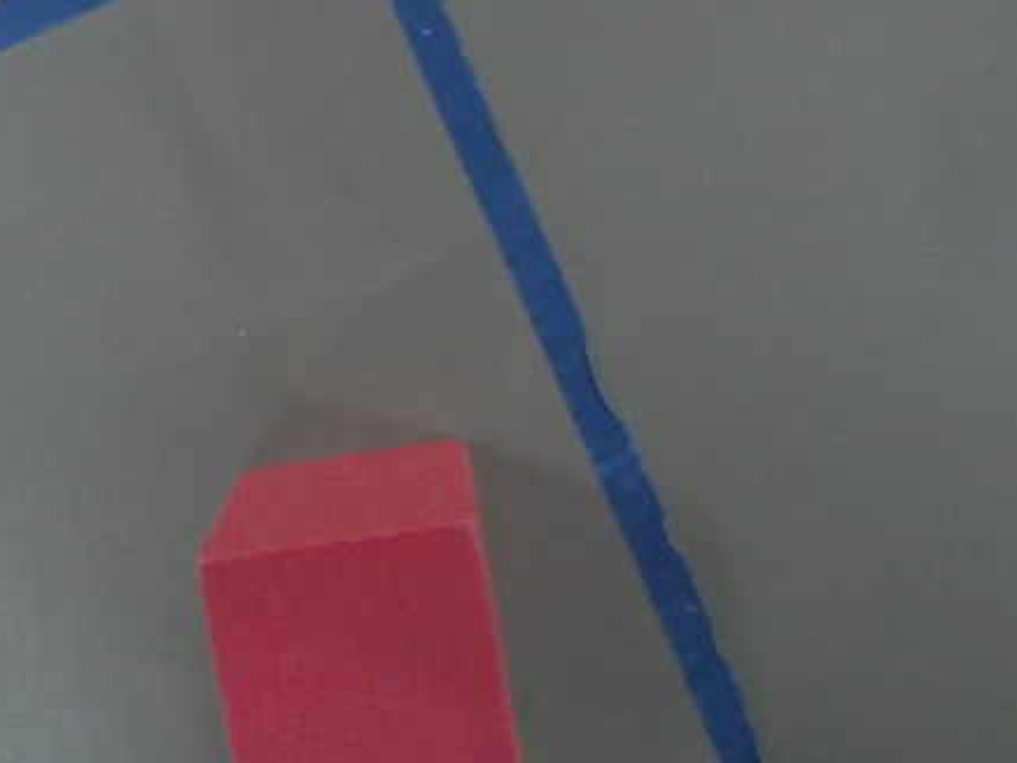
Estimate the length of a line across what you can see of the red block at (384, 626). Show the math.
Actual size ~ 4.8 cm
Edge pixels: (215, 655), (494, 608)
Size in the image = sqrt((494 - 215)**2 + (655 - 608)**2) = 283 px
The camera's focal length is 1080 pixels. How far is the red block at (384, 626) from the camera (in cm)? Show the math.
Depth = focal length * actual size / size in the image = 1080 * 4.8 / 283 = 18.3 cm
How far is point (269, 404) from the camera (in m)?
0.235
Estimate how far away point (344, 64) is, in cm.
22.7
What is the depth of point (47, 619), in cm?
24.3
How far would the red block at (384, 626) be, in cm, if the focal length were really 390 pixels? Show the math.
Depth = focal length * actual size / size in the image = 390 * 4.8 / 283 = 6.6 cm
